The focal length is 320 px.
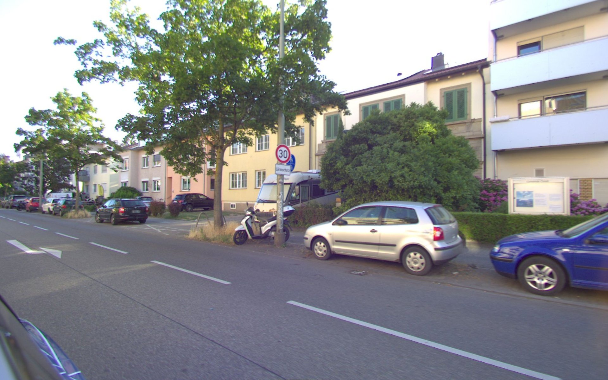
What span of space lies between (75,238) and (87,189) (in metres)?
53.7

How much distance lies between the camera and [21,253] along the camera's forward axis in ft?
26.8

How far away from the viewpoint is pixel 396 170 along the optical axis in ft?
34.7

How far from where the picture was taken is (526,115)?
15134 mm

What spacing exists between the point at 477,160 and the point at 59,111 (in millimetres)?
28090

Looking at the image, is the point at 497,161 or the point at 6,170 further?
the point at 6,170

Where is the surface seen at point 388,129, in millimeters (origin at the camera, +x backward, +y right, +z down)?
(-12000, 3393, -2216)

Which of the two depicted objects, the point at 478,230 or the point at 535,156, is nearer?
the point at 478,230

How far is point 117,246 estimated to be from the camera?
989 cm

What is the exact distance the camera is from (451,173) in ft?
35.2

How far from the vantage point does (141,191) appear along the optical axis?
138ft

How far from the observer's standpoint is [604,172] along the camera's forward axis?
1307 cm

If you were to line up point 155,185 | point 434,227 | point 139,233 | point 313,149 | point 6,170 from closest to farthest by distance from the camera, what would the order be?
1. point 434,227
2. point 139,233
3. point 313,149
4. point 155,185
5. point 6,170

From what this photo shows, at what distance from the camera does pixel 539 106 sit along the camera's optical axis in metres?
14.8

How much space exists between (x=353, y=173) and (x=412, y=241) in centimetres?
510

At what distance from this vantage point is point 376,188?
1193cm

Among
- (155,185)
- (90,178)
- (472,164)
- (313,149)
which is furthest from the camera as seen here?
(90,178)

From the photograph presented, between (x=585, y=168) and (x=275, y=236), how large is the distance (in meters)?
13.5

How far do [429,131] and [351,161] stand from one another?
3011 mm

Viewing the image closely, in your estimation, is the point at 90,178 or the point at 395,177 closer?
the point at 395,177

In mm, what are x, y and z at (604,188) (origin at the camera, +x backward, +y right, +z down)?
(-13135, 12666, 4)

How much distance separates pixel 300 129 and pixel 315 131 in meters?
10.9

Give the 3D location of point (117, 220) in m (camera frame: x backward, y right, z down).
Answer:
(-17.19, -9.89, 1.67)
